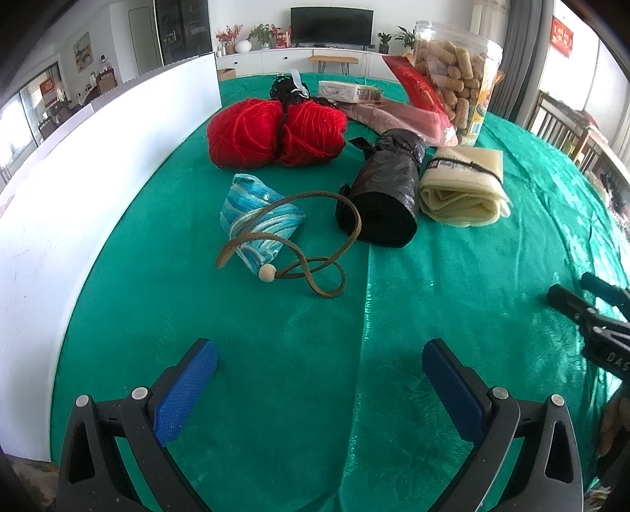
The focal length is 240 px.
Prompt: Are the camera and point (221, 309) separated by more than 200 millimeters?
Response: no

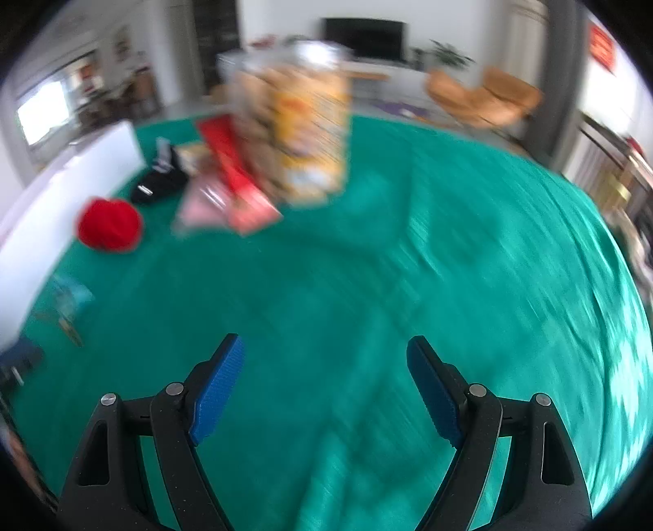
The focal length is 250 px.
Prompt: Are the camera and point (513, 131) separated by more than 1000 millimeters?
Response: yes

